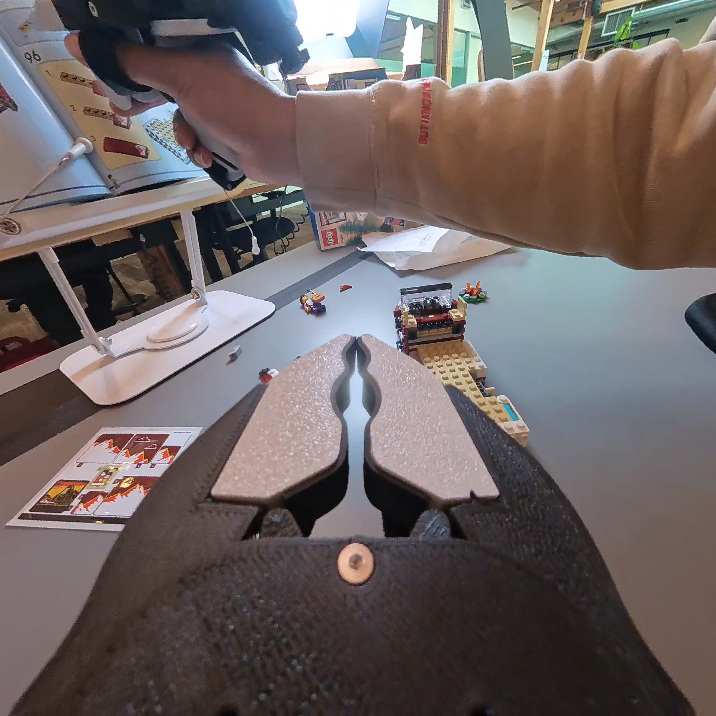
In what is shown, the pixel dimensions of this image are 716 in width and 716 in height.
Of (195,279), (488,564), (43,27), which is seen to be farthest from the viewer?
(195,279)

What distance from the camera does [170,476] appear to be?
0.068 metres

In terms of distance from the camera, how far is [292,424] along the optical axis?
8.1 cm

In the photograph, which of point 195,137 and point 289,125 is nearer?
point 289,125

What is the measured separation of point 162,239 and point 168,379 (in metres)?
1.411

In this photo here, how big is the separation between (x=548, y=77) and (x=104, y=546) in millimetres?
386

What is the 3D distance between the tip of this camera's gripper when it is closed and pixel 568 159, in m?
0.167

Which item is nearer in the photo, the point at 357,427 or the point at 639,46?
the point at 357,427

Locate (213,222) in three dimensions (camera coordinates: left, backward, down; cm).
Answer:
(67.9, -141.4, -63.6)

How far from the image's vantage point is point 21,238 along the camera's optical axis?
0.707 ft

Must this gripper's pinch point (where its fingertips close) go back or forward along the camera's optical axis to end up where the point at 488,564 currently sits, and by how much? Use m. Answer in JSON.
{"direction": "back", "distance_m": 0.094}

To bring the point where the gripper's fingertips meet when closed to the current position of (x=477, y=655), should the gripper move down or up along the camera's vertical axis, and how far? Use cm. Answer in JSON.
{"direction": "down", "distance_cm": 4.9}

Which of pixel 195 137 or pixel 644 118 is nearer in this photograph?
pixel 644 118

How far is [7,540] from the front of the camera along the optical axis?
194 mm

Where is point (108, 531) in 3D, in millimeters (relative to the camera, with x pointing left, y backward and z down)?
(158, -190, 110)

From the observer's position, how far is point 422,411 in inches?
3.38

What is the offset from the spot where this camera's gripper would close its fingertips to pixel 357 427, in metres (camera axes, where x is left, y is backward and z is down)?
(0.000, -0.091, 0.063)

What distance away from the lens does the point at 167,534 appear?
57 millimetres

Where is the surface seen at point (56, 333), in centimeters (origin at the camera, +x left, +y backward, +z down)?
(149.2, -148.8, -12.3)

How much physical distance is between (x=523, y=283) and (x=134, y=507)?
1.516 ft

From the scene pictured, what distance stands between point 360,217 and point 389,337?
0.364m

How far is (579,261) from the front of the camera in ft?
1.406

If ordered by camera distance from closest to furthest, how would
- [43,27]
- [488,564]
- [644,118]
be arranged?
[488,564], [644,118], [43,27]

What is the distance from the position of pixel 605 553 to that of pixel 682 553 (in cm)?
3.5

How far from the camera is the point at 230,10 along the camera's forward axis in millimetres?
176

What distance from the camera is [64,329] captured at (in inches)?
59.84

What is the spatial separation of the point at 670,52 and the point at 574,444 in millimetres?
222
